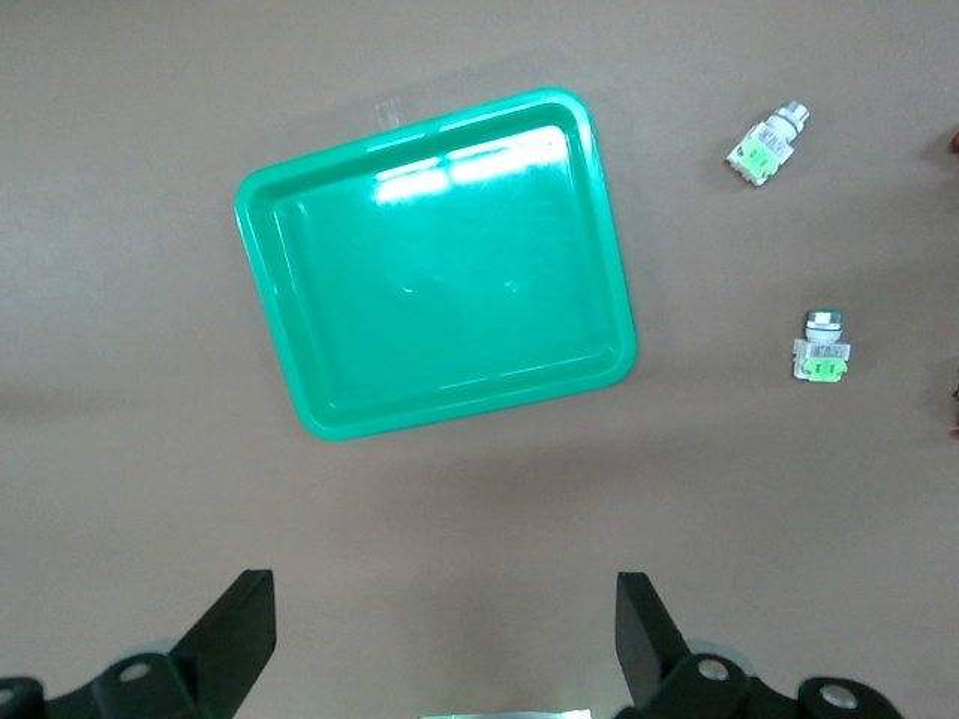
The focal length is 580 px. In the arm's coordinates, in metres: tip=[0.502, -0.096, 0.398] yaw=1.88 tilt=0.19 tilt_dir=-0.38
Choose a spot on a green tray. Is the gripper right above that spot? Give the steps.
Green tray: at (435, 258)
Going straight down, the gripper lands at: (524, 330)
Error right in the picture: about -0.085 m
Error up in the picture: about 0.070 m
Picture right, in the arm's axes = (cos(yaw), sin(yaw)) = (cos(1.88), sin(1.88)) = (-0.304, 0.953)
Picture up, in the arm's axes = (-sin(yaw), cos(yaw)) = (-0.953, -0.304)
Move = error right * picture right + error up * picture up = -0.085 * (-0.304, 0.953) + 0.070 * (-0.953, -0.304) = (-0.041, -0.102) m
Target = tip + move = (0.502, -0.096) + (-0.041, -0.102) = (0.461, -0.198) m
Distance to move = sqrt((-0.041)^2 + (-0.102)^2) = 0.110 m
Lined up (within 0.02 m)? 0.110 >= 0.02, so no
